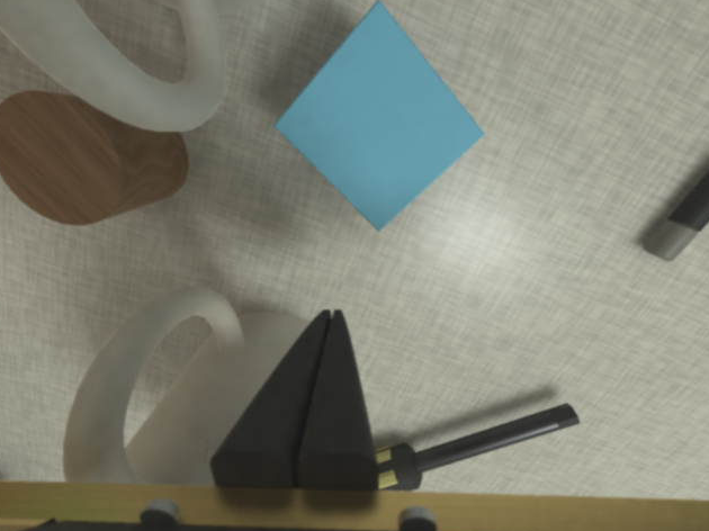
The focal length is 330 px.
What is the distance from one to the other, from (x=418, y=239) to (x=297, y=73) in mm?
77

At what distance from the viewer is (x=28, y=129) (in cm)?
8.9

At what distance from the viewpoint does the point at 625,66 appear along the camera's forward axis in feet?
0.37

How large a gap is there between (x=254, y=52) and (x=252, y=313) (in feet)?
0.35

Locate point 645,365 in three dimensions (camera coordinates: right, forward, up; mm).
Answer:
(142, 161, -49)

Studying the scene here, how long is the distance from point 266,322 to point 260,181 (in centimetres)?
6.1

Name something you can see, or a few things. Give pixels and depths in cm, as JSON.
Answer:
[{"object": "block", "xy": [378, 119], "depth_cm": 8.5}, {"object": "cylinder", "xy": [81, 159], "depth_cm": 9.2}, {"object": "screwdriver", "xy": [411, 465], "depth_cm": 16.7}, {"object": "mug", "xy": [188, 404], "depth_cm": 10.3}]

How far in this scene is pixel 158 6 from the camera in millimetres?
110

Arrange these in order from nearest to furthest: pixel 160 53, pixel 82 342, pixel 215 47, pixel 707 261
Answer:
pixel 215 47 < pixel 160 53 < pixel 707 261 < pixel 82 342

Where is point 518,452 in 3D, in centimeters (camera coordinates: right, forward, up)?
(9.3, 18.6, -10.6)

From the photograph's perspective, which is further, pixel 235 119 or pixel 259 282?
pixel 259 282

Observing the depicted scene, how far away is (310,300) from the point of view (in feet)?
0.50

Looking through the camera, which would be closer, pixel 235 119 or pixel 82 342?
pixel 235 119

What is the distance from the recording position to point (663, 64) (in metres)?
0.11

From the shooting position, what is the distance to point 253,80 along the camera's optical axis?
0.12 m

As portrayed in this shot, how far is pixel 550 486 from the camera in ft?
0.64

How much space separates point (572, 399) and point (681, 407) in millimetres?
57

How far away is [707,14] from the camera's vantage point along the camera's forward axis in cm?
10.8
